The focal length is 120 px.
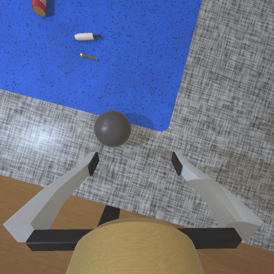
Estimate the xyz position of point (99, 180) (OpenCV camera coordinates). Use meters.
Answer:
(-0.069, 0.079, 0.210)

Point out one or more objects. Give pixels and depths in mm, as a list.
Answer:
- bolt (87, 56): 201 mm
- plug (86, 36): 197 mm
- ball (112, 129): 153 mm

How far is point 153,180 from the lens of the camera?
0.699ft

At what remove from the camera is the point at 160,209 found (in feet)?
0.702

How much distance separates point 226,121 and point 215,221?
0.626 ft

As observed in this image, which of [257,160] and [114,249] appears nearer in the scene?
[114,249]

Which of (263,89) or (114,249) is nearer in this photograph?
(114,249)

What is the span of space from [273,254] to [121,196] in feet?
4.934

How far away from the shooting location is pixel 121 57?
208mm

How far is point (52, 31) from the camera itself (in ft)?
0.667

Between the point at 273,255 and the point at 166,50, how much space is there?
1.613 meters

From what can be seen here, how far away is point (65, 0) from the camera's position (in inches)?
8.01

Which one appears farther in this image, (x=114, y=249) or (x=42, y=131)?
(x=42, y=131)

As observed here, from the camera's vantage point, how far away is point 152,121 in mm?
211

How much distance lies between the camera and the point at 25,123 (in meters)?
0.204

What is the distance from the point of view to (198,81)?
214 mm

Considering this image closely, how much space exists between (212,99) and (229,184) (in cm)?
16.5

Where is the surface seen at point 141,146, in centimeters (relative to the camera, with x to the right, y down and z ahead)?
(0.8, 1.7, 21.2)
